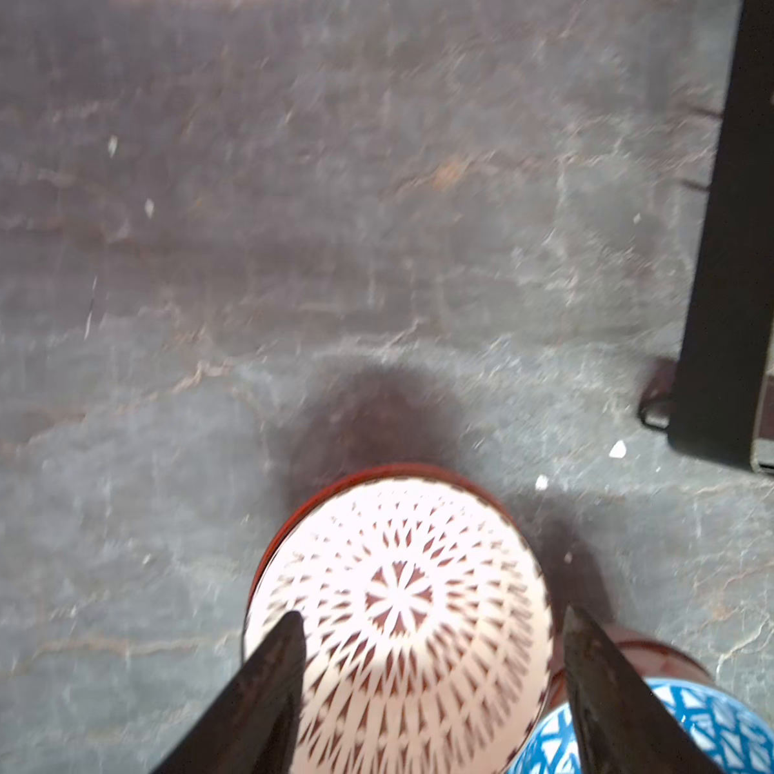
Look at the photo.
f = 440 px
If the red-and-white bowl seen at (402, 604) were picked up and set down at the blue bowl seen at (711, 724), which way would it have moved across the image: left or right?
Right.
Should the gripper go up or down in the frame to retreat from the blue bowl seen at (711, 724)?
Up.
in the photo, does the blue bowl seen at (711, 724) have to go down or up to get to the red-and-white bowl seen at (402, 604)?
Up.
